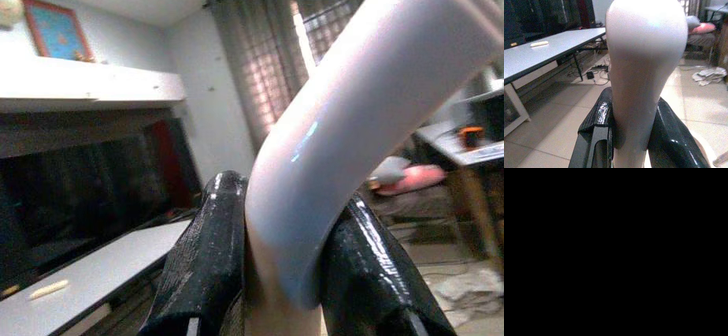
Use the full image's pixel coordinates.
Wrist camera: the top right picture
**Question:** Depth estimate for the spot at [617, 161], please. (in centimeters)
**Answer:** ~8.4 cm.

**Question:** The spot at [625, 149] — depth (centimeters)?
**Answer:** ~7.3 cm.

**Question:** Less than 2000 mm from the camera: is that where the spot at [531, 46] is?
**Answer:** Yes.

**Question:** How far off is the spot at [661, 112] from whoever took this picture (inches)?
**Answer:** ~2.8 in.

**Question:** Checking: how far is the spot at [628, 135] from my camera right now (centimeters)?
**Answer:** ~6.6 cm.

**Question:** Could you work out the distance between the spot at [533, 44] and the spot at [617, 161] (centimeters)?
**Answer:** ~118.9 cm.

